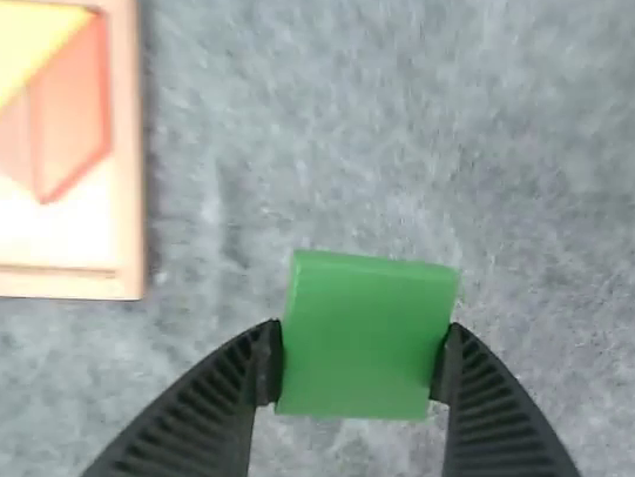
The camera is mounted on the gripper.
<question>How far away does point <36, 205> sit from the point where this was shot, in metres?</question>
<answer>0.223 metres.</answer>
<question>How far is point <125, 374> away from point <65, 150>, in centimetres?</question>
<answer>10.1 centimetres.</answer>
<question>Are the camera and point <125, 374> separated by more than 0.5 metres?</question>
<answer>No.</answer>
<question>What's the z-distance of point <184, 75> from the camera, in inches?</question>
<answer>8.6 inches.</answer>
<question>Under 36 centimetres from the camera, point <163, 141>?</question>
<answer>Yes.</answer>
